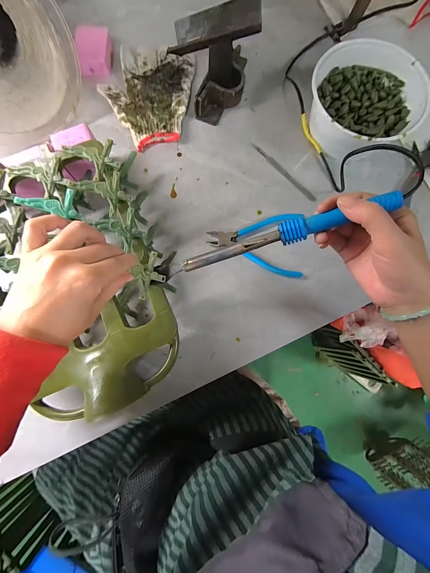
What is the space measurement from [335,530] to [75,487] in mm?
521

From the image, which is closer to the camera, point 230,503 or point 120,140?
point 230,503

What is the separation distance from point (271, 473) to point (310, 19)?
77.5cm

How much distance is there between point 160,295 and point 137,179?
0.208 m

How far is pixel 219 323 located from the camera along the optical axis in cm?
36.6

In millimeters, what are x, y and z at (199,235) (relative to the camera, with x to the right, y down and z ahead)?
(-25, -80, 387)

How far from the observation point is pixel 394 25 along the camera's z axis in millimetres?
443

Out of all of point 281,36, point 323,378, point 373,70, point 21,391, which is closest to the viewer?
point 21,391

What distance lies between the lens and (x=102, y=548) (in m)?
0.409

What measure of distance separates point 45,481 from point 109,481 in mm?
180

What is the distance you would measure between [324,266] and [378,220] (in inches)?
6.53

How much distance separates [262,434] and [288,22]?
0.742 m

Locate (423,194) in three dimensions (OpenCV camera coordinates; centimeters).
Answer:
(33.9, -15.0, 40.1)

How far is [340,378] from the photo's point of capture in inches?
41.81

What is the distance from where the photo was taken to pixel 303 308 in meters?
0.369

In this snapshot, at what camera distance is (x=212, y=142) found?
0.414 meters

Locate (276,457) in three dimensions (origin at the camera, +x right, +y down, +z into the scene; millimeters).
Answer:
(82, 228, 329)

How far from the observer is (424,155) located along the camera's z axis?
40.6cm

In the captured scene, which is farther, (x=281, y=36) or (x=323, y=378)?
(x=323, y=378)

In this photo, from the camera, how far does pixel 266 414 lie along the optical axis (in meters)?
0.414

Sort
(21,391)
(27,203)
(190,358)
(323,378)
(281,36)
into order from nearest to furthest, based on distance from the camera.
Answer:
(21,391), (27,203), (190,358), (281,36), (323,378)

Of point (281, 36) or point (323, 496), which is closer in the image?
point (323, 496)

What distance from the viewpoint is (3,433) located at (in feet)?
0.613
